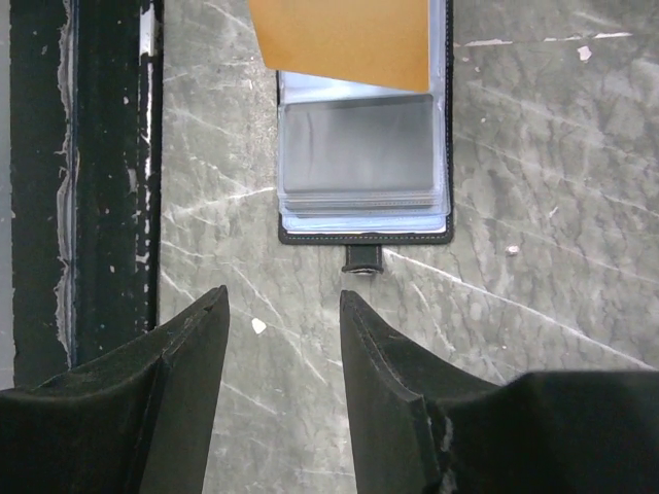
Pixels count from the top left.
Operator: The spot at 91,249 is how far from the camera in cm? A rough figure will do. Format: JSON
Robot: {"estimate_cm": 31}
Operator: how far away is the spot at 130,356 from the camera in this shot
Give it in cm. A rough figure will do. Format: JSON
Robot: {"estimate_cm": 9}
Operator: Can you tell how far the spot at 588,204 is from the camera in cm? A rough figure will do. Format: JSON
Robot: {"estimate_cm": 25}
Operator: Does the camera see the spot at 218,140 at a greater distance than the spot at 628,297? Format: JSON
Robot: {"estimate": true}
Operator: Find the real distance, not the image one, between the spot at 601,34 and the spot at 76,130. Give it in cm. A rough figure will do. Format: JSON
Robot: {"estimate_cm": 33}
